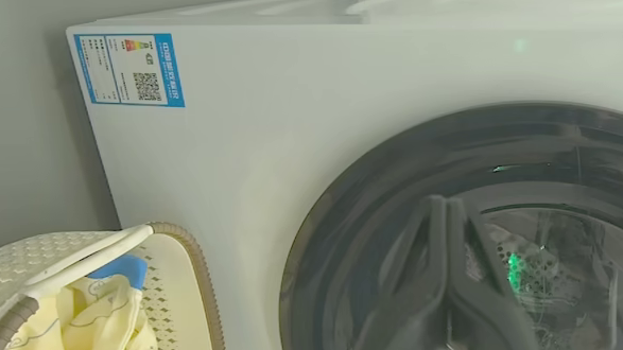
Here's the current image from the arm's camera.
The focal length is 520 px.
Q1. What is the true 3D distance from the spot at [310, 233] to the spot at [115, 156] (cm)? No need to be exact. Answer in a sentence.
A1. I'd say 21 cm.

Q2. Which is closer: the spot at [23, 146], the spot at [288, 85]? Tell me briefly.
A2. The spot at [288, 85], I think.

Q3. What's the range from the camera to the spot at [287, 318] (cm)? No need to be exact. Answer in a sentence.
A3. It's roughly 50 cm from the lens.

